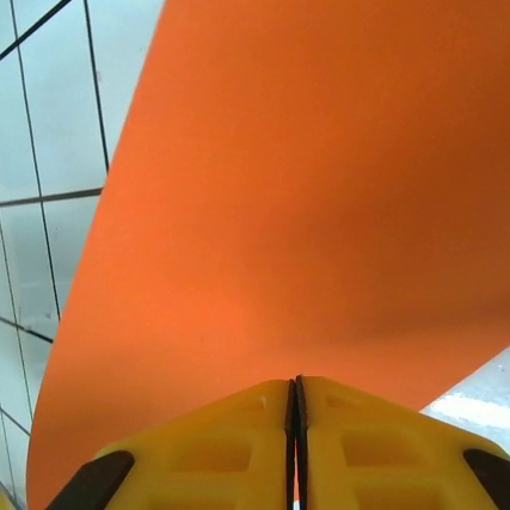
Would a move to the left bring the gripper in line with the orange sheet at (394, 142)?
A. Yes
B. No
B
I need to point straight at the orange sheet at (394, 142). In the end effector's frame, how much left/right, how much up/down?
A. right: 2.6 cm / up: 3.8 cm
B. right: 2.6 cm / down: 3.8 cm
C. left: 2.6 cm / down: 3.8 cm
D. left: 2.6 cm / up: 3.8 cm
A
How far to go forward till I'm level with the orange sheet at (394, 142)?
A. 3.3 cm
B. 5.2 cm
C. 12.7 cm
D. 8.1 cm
B
